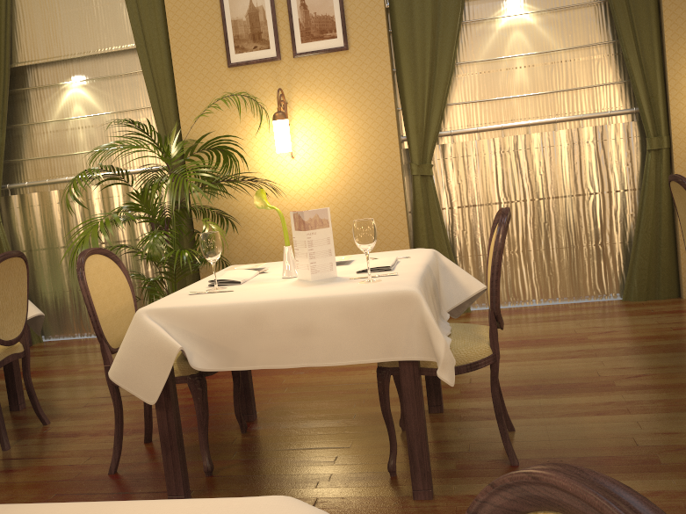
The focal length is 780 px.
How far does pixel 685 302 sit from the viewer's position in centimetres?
537

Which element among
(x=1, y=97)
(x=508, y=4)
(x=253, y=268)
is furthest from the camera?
(x=1, y=97)

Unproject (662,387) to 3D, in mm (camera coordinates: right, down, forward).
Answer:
(1471, 602, 3671)

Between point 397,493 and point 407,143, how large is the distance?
3527 mm

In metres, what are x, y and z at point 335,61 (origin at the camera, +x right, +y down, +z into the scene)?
(-0.05, -1.43, 5.67)

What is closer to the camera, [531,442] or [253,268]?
[531,442]

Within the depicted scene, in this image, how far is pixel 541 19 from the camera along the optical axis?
562 centimetres

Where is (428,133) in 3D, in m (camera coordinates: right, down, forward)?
(0.62, -0.89, 5.67)

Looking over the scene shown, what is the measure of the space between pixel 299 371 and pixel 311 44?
2.46 meters

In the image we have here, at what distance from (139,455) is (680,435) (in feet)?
7.43

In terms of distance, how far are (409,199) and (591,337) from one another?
70.4 inches

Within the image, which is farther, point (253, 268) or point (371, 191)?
point (371, 191)

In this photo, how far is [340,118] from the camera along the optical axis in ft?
18.8

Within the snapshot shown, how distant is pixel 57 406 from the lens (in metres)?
4.44

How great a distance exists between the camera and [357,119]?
5.70 metres

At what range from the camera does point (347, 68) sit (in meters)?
5.66

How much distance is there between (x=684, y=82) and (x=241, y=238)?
3309 mm

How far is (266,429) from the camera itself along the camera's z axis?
12.0ft

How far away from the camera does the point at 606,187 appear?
5.65 m

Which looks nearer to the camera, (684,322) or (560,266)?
(684,322)

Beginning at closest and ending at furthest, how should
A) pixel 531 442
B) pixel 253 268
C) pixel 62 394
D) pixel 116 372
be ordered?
pixel 116 372 < pixel 531 442 < pixel 253 268 < pixel 62 394

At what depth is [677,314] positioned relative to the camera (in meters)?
5.05

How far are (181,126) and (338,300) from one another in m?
3.68
